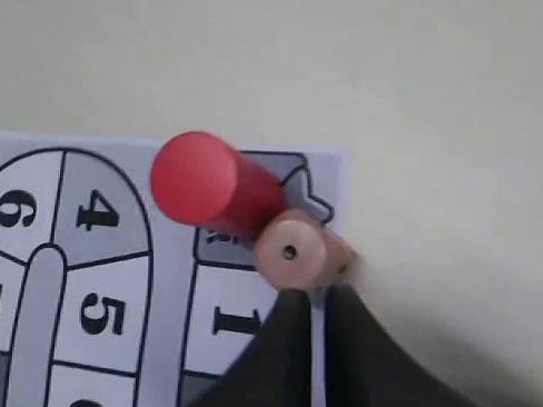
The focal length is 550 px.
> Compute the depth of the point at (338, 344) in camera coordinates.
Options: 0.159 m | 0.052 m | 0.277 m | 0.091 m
0.091 m
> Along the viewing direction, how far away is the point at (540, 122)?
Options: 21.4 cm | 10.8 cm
21.4 cm
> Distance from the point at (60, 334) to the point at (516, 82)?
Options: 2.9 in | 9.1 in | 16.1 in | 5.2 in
9.1 in
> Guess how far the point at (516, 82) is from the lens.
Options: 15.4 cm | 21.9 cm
21.9 cm
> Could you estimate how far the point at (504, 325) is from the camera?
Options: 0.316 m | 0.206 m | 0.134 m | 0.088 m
0.206 m
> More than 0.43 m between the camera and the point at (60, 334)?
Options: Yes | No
No
